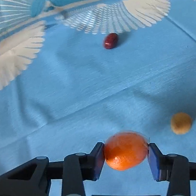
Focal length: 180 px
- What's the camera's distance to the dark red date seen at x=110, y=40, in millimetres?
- Approx. 282 millimetres.
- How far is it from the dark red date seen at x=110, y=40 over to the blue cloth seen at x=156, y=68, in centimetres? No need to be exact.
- Approx. 9 centimetres.
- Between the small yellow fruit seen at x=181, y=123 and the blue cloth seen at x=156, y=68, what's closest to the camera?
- The small yellow fruit.
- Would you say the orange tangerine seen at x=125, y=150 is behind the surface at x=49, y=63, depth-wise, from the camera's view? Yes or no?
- No.
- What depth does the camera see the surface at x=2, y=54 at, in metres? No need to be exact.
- Approx. 0.34 metres.
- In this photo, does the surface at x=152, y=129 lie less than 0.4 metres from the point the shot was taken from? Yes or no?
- Yes.
